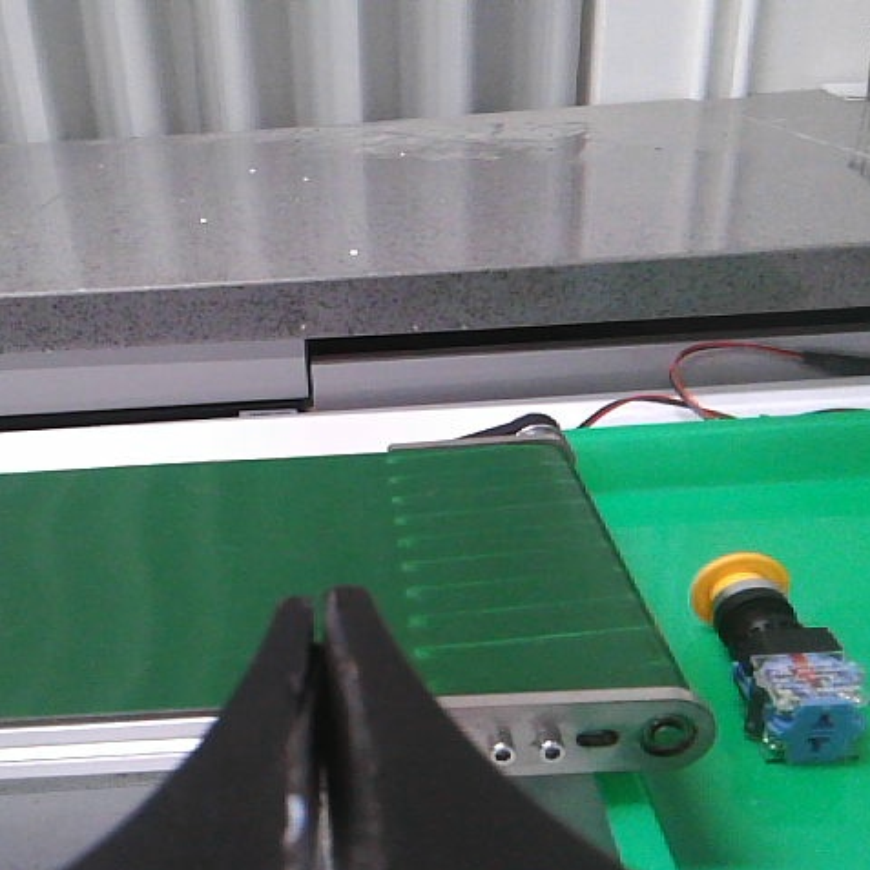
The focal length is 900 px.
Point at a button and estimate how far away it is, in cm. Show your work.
Location: (770, 653)
Endpoints: (741, 553), (830, 763)
Apparent size = sqrt((830 - 741)^2 + (763 - 553)^2) = 228 px
Actual size ≈ 8.2 cm
Depth = focal length * actual size / apparent size = 900 * 8.2 / 228 = 32.4 cm
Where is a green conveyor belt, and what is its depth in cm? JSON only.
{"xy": [157, 568], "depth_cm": 32.9}
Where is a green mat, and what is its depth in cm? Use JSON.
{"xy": [794, 495], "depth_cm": 46.1}
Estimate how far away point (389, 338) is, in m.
0.579
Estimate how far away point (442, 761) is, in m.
0.074
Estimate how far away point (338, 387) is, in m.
0.586
